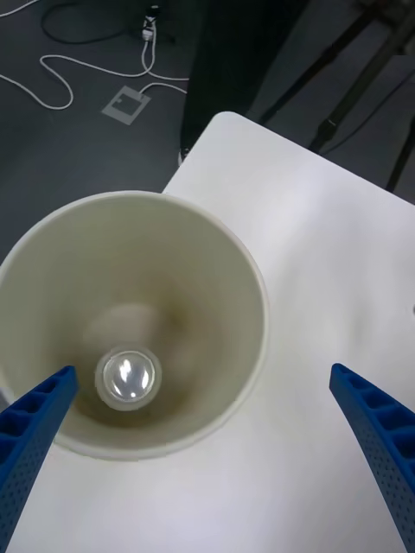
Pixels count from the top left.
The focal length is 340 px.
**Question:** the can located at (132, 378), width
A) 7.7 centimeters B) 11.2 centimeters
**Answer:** A

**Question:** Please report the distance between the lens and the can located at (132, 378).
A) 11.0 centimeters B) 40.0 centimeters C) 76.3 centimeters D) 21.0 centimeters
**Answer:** B

